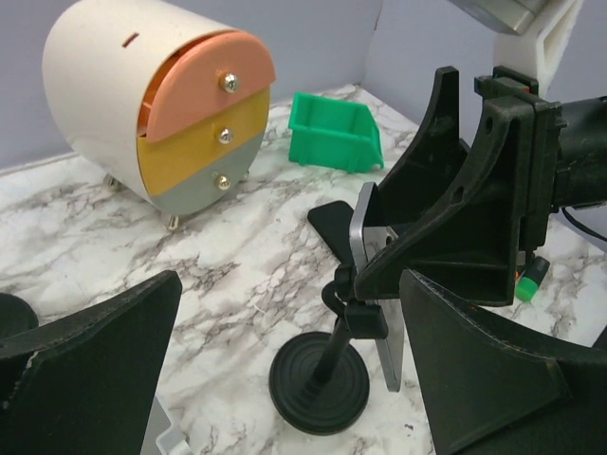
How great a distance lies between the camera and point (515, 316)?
20.67 inches

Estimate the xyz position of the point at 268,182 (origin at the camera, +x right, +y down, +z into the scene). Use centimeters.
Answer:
(-6.4, -8.5, 63.4)

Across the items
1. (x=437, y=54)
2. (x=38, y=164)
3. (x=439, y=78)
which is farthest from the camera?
(x=437, y=54)

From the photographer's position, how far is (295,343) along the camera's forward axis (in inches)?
16.95

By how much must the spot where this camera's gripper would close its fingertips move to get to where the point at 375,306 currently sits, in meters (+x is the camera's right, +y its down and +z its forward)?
(0.049, 0.028, 0.083)

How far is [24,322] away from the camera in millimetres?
396

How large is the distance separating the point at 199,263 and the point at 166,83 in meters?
0.234

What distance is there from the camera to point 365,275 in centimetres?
20.7

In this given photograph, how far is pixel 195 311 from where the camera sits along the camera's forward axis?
1.485ft

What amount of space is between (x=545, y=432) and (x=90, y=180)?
25.39 inches

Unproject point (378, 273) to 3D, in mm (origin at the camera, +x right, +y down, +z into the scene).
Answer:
(39, 23, 203)

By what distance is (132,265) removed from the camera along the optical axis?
481 millimetres

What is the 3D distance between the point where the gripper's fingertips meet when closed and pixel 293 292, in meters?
0.350

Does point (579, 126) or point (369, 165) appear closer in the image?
point (579, 126)

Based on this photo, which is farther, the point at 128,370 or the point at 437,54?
the point at 437,54

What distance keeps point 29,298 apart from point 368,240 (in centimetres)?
42.2

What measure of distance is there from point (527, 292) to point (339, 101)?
45.5cm

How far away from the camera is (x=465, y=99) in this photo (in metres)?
0.776

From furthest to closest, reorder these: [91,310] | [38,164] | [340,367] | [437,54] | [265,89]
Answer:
1. [437,54]
2. [38,164]
3. [265,89]
4. [340,367]
5. [91,310]

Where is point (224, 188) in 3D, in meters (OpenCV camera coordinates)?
(-0.117, -0.063, 0.530)

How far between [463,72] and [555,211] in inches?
26.60

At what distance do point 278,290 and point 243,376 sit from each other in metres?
0.122

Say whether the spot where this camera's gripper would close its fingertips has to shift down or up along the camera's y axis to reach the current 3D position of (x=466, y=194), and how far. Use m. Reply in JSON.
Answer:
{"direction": "up", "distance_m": 0.036}

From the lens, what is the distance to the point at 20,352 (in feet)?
0.234

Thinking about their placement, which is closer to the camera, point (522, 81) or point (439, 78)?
point (522, 81)

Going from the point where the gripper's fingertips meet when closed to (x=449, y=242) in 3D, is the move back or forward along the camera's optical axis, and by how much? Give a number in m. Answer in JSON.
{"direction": "forward", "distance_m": 0.038}

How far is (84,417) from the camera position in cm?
8.6
